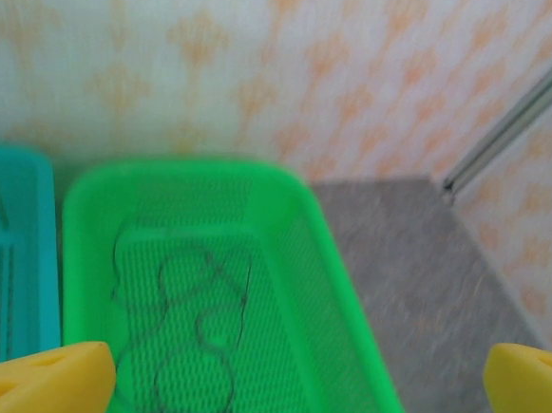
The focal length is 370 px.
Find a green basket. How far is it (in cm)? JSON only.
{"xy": [204, 269], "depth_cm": 45.1}
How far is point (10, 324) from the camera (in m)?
0.35
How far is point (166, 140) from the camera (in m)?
0.43
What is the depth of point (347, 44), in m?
0.41
